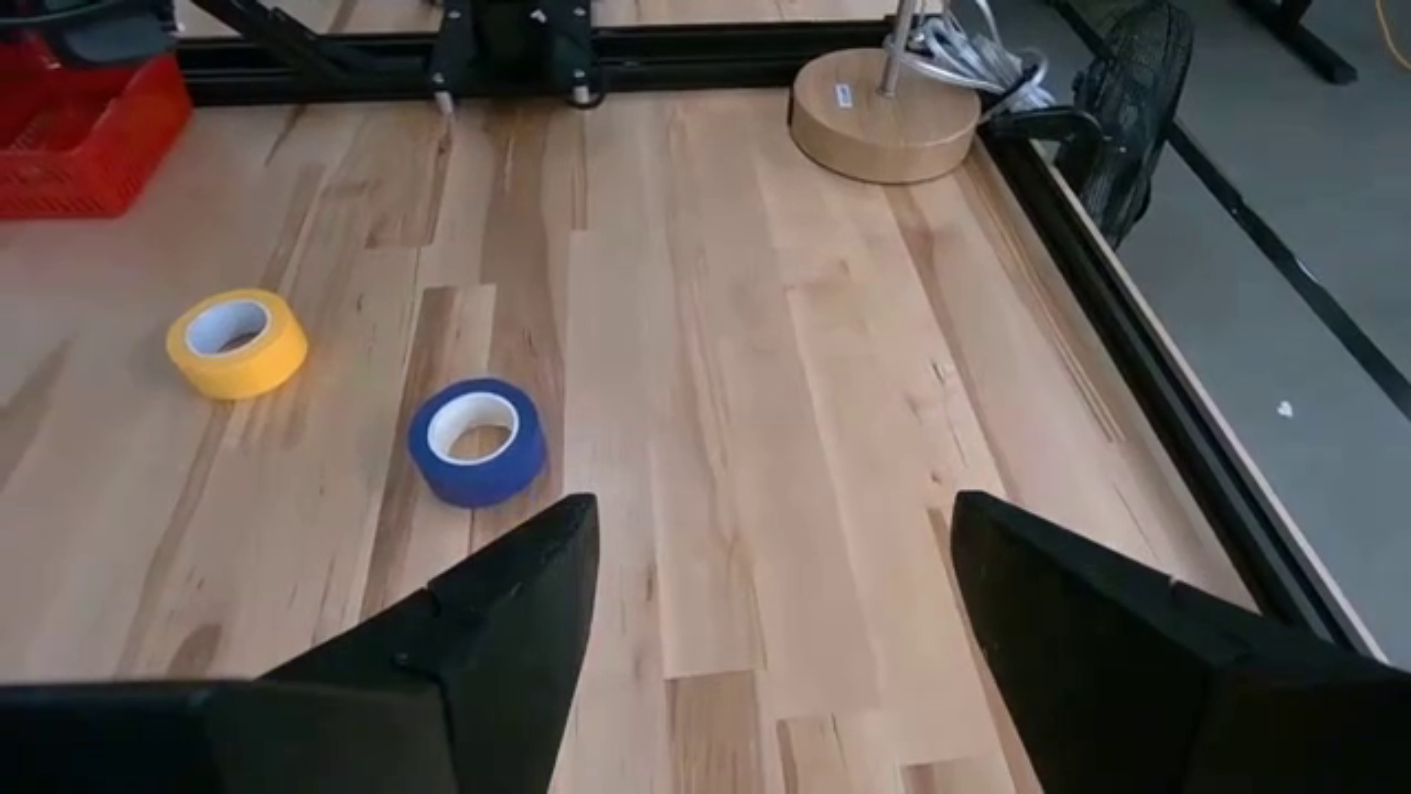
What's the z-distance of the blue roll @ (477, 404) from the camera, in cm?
Estimated at 36.5 cm.
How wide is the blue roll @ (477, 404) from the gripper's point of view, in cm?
I'd estimate 6.2 cm.
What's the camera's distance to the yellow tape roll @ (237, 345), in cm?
Somewhere near 40.5 cm.
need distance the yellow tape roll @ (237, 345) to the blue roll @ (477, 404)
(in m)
Somewhere around 0.161 m.
